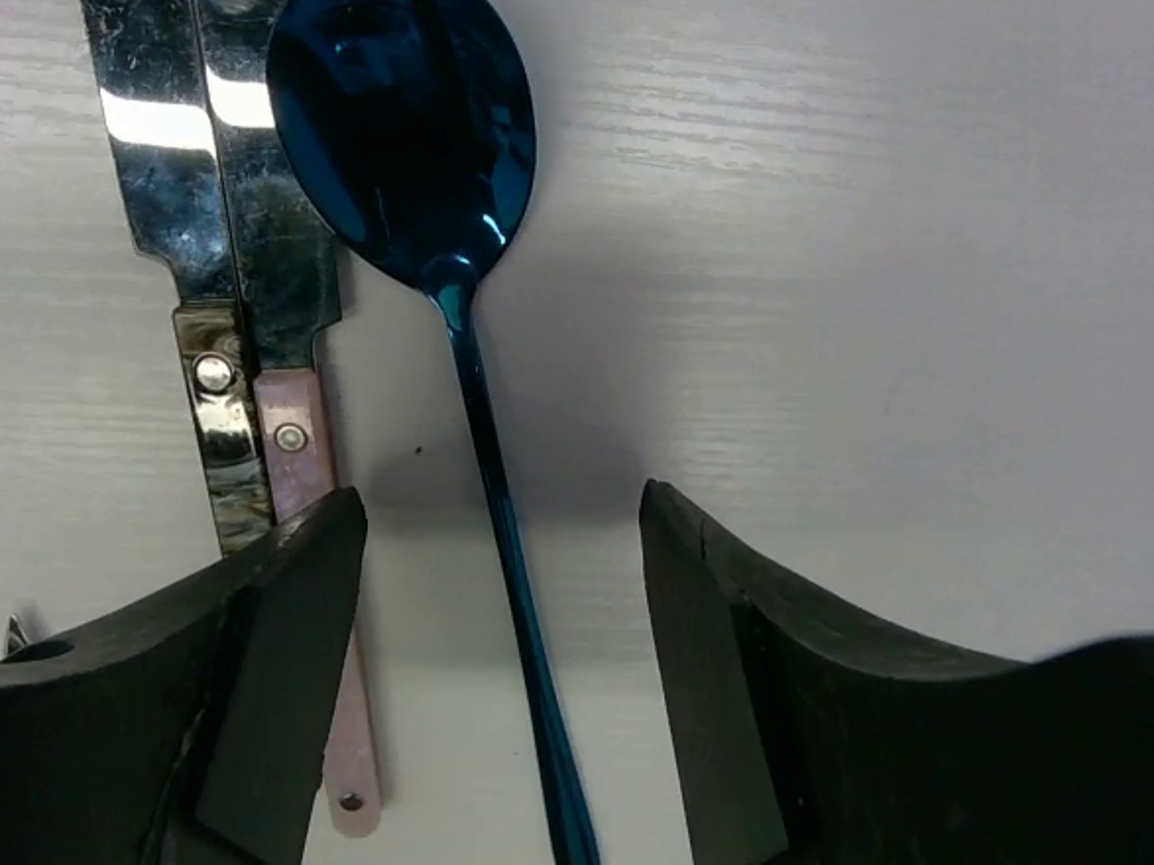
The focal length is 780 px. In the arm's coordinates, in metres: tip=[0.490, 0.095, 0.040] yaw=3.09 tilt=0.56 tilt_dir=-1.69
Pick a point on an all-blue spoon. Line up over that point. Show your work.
All-blue spoon: at (403, 109)
Where the gripper would land: (501, 481)
Offset right in the picture ≈ -0.014 m
Offset up in the picture ≈ 0.070 m
Picture right, in the arm's axes = (cos(yaw), sin(yaw)) = (cos(3.09), sin(3.09)) = (-0.999, 0.052)
Picture up, in the arm's axes = (-sin(yaw), cos(yaw)) = (-0.052, -0.999)
Move = offset right × picture right + offset up × picture up = -0.014 × (-0.999, 0.052) + 0.070 × (-0.052, -0.999) = (0.010, -0.071) m
New position = tip + move = (0.490, 0.095) + (0.010, -0.071) = (0.500, 0.024) m
Length of the move = √(0.010² + (-0.071)²) = 0.072 m
Lined up to begin with (within 0.02 m)? 0.072 ≥ 0.02, so no
